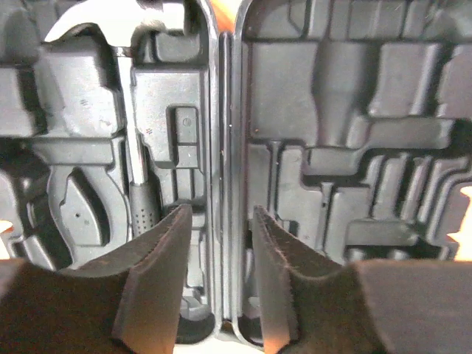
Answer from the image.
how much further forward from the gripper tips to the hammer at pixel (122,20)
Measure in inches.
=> 2.7
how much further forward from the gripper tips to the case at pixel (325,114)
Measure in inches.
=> 2.2
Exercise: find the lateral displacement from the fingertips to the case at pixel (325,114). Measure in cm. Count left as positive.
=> -6.1
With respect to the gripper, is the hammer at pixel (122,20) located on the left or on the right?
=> left
